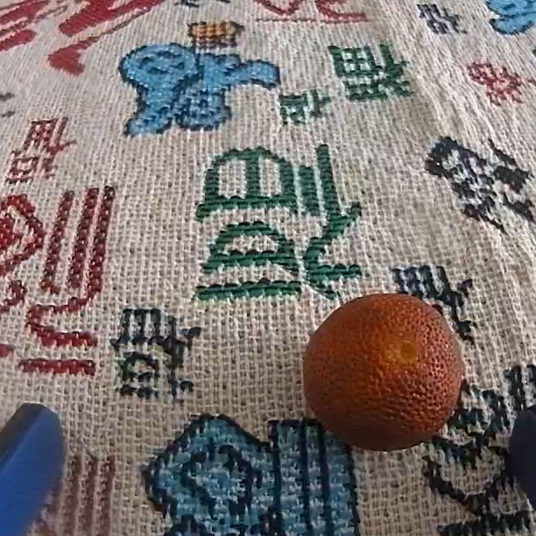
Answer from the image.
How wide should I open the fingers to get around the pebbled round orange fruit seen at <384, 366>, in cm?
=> About 3.1 centimetres
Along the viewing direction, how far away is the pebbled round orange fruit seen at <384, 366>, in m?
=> About 0.094 metres
